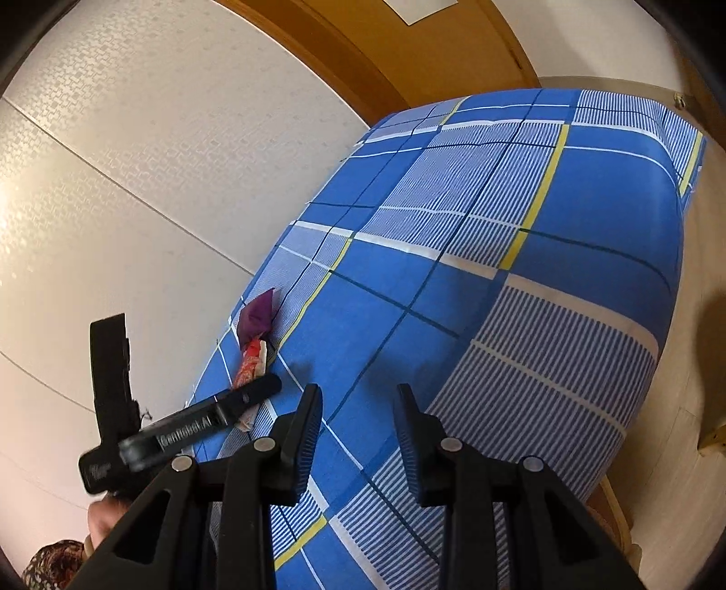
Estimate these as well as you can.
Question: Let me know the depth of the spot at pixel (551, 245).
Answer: 12.3cm

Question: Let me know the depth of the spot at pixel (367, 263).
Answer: 22.6cm

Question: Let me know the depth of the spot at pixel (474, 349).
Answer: 13.3cm

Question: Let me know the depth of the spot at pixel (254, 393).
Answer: 19.3cm

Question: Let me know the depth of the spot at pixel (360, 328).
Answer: 19.8cm

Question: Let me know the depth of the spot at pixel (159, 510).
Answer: 4.4cm

